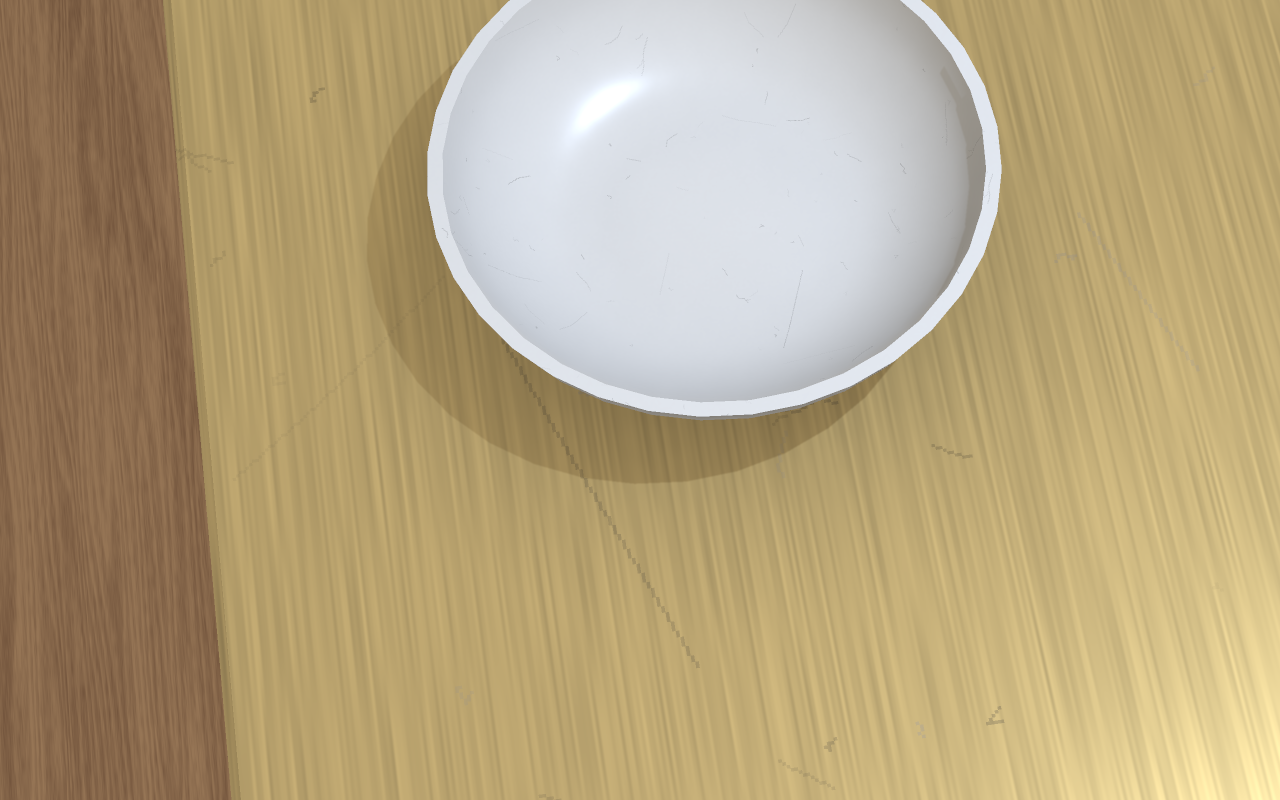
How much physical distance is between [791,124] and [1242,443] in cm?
11.2

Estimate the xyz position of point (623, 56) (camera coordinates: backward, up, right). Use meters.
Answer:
(-0.627, 0.070, -0.003)

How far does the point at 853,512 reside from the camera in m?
0.59

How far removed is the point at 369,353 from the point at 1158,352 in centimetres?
15.6

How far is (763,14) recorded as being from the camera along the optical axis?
0.63 metres

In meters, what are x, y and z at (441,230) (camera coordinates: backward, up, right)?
(-0.590, 0.033, -0.038)

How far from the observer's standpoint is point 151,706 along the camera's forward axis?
49.86 inches

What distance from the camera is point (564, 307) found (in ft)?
1.98

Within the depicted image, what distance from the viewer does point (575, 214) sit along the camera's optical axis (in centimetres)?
61.6

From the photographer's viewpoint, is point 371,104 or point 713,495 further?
point 371,104

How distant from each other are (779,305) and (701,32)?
0.207ft

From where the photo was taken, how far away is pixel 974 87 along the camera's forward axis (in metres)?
0.60

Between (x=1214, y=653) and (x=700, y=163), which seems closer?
(x=1214, y=653)

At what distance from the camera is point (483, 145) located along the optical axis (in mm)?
611

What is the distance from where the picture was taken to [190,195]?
0.63 metres

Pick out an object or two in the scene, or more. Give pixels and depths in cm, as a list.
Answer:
- bowl [713, 193]: 61.7 cm
